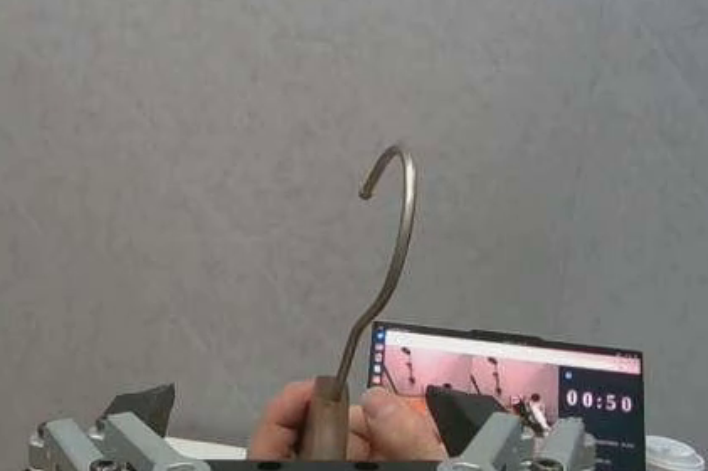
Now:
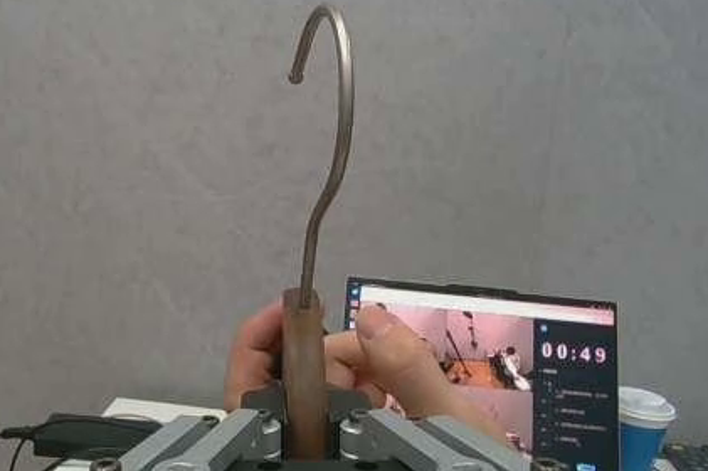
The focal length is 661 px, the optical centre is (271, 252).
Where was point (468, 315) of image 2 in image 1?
[493, 361]
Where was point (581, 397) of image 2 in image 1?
[606, 446]
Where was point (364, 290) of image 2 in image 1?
[389, 334]
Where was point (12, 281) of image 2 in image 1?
[44, 316]
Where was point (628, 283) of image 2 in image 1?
[655, 331]
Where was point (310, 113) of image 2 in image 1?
[337, 157]
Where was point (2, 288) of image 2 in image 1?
[34, 323]
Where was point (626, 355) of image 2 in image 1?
[653, 404]
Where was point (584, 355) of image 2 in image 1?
[610, 404]
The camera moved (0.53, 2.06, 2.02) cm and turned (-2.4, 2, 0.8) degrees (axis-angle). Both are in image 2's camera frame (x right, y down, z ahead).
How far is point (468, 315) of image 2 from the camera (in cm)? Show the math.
In image 1: (493, 361)
Lens distortion: small
With the camera's turn undone = (493, 361) rotated by (2.4, -2, -0.8) degrees = (468, 329)
Shift in y = 329 - 315 = 14 px
Pixels from centre = 329 - 252 = 77 px
Depth = (focal length * move down - pixels from centre * move ahead) / shift = (661 * 2.06 - 77 * 2.02) / 14 = (1361.66 - 155.54) / 14 = 1206.12 / 14 = 86.2 cm
